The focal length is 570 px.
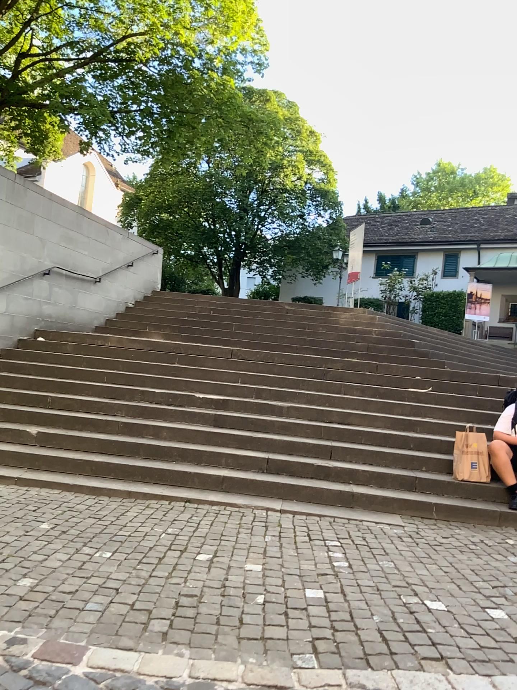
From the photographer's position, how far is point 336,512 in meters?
4.80

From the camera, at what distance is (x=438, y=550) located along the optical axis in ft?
13.3

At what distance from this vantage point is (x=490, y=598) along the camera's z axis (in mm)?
3287

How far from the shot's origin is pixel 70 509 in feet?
14.3

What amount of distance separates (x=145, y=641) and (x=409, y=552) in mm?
2078

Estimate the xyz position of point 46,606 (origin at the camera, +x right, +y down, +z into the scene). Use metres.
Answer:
(-1.04, 1.32, 2.81)

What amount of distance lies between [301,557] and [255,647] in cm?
113

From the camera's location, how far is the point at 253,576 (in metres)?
3.34

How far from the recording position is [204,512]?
15.0ft

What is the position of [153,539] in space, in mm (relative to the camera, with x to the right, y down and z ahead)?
(-699, 1354, 3846)

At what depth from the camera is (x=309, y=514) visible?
184 inches

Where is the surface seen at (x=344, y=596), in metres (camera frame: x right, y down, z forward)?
(0.48, 1.43, 3.18)

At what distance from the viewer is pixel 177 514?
4.45 m

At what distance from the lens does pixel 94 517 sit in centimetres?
421
